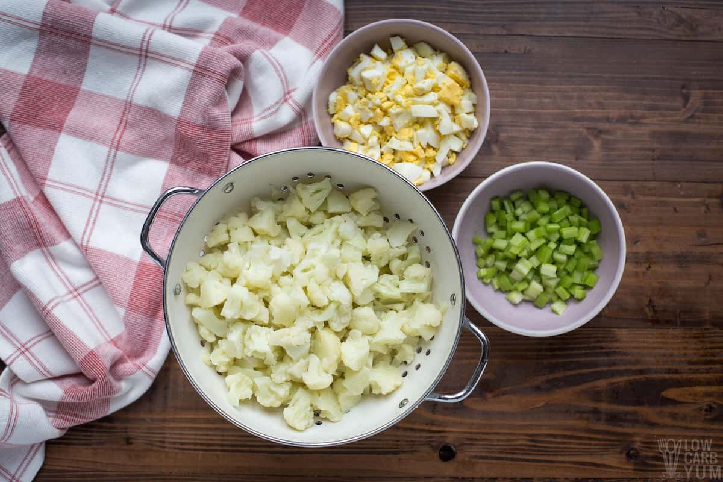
What's the range from the camera to the white cauliflower piece at <326, 349>?
A) 14.1 in
B) 23.6 in
B
What is the direct line distance between the white cauliflower piece at <326, 349> and the pink ceramic bowl at <413, 36>?
A) 19.0 in
B) 10.9 in
B
Would you say the pink ceramic bowl at <413, 36> lies more than 14 in from where the camera is?
A) No
B) Yes
B
Please report the distance between the lens and the white ceramic bowl at <525, 309>.
A) 13.8 in
B) 26.7 in
B
